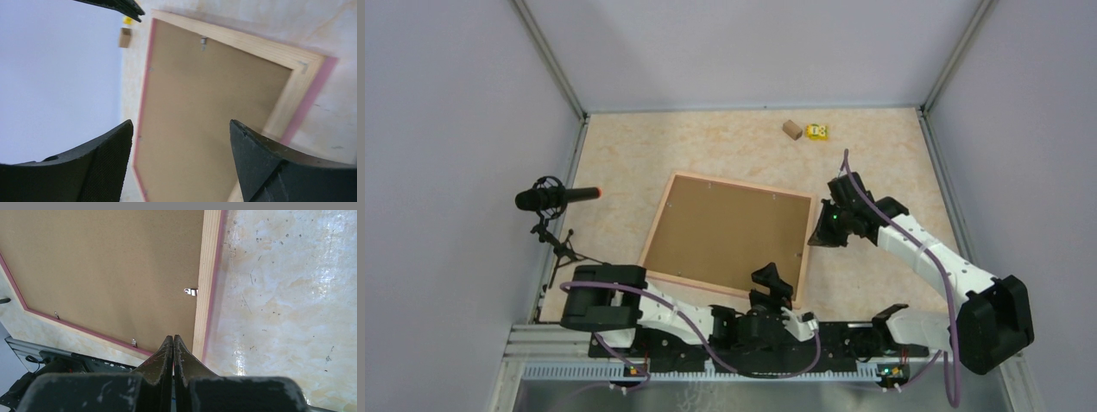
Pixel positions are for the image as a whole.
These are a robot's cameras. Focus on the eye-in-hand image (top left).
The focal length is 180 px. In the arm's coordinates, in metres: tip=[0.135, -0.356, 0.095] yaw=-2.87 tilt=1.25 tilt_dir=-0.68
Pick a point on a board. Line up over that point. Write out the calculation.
Board: pixel (202, 105)
Spot straight below the gripper: (248, 120)
Offset right in the image ≈ -0.079 m
Offset up in the image ≈ 0.015 m
Image right, in the arm's axes = (cos(yaw), sin(yaw)) = (cos(-2.87), sin(-2.87)) = (-0.963, -0.268)
Image up, in the arm's axes = (-sin(yaw), cos(yaw)) = (0.268, -0.963)
Move = offset right · image right + offset up · image up = -0.079 · (-0.963, -0.268) + 0.015 · (0.268, -0.963) = (0.080, 0.007) m
Target = tip + move = (0.135, -0.356) + (0.080, 0.007) = (0.215, -0.349) m
Distance to move = √(0.080² + 0.007²) = 0.080 m
Lined up before the move (within 0.02 m)? 0.080 ≥ 0.02, so no
